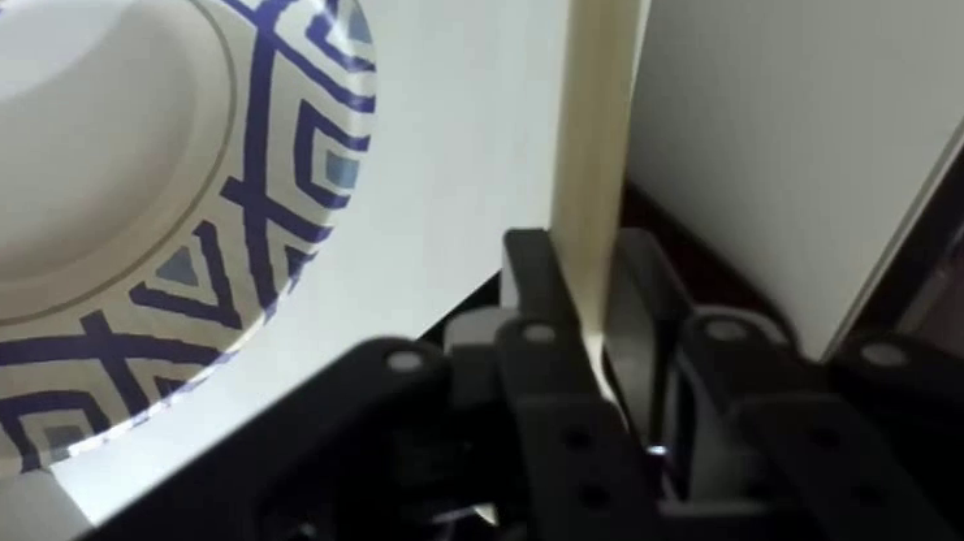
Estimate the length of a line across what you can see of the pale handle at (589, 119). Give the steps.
True span ≈ 1.1 cm
Edges: (558, 116), (629, 123)
Apparent span = √((629 - 558)² + (123 - 116)²) = 71 px
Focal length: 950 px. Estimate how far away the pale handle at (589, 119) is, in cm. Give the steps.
Distance from the camera = focal length · true span / apparent span = 950 · 1.1 / 71 = 14.7 cm
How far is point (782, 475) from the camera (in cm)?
9.2
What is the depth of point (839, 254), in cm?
92.9
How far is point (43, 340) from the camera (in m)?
0.253
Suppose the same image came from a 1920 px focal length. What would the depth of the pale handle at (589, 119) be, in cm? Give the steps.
Distance from the camera = focal length · true span / apparent span = 1920 · 1.1 / 71 = 29.7 cm
